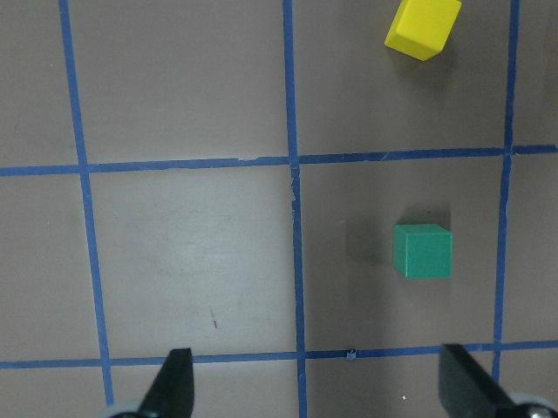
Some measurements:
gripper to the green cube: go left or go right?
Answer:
right
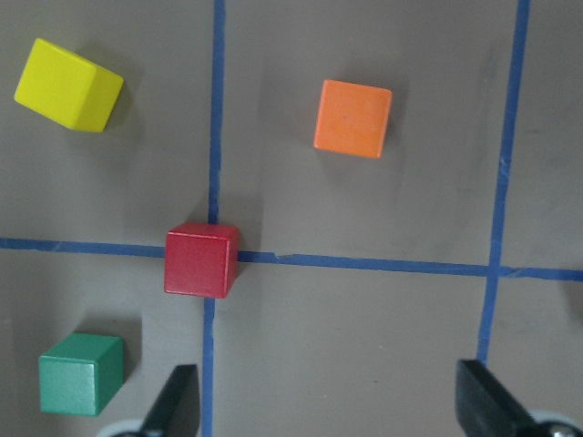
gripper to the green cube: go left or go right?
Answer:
left
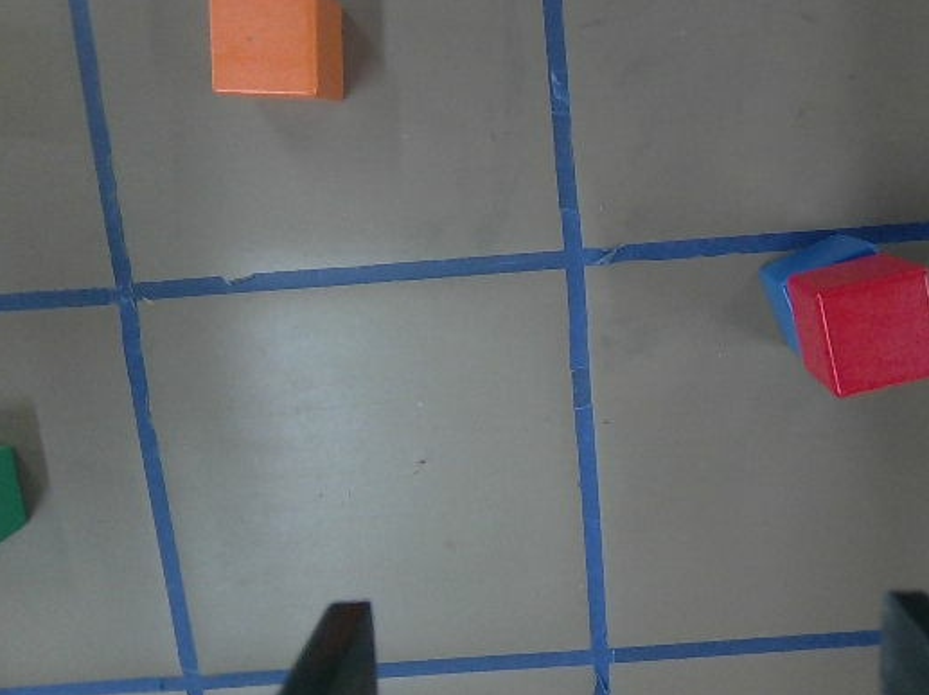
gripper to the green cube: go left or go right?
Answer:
left
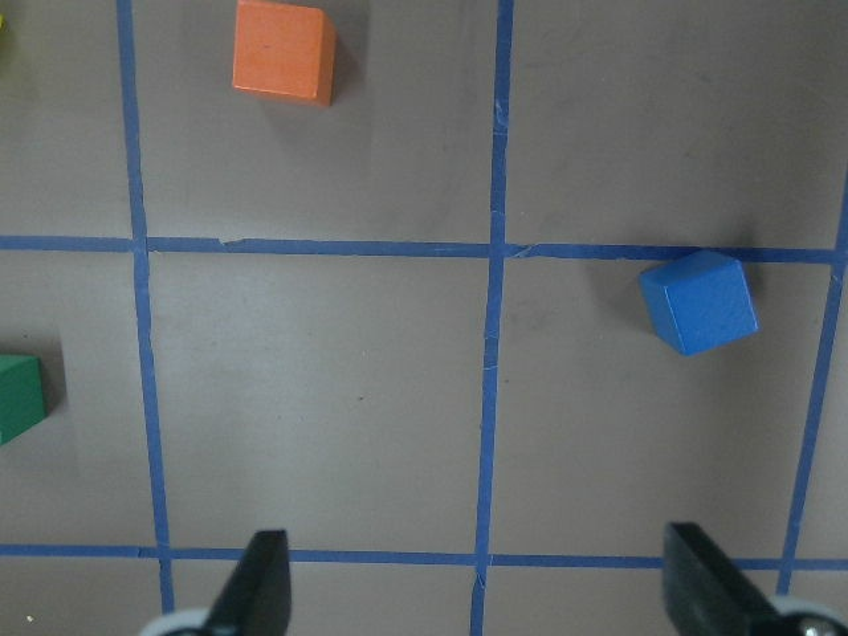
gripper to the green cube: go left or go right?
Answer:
left
